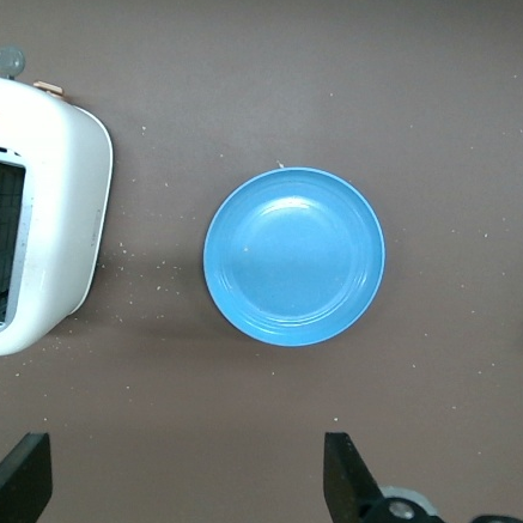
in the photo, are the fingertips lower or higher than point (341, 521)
Higher.
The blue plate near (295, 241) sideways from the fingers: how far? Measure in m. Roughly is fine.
Right by 0.10 m.
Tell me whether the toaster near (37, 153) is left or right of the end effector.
Left.
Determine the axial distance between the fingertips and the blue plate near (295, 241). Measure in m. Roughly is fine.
0.36 m.
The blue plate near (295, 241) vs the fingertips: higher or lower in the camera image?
Higher.
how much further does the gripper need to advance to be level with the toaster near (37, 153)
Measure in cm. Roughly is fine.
20 cm.
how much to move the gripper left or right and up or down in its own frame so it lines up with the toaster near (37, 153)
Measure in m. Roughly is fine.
Left by 0.13 m; up by 0.13 m.
